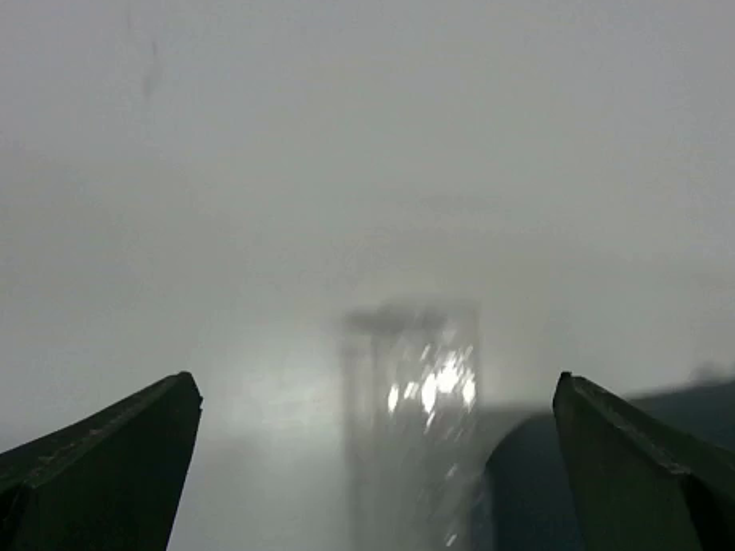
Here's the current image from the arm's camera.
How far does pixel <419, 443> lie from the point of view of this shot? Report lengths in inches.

14.1 in.

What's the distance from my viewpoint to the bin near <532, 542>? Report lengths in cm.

30.9 cm.

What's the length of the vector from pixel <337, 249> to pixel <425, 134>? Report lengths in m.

0.098 m.

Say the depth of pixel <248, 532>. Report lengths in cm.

32.0 cm.

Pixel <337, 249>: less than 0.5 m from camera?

Yes.

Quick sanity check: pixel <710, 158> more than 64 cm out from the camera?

No.

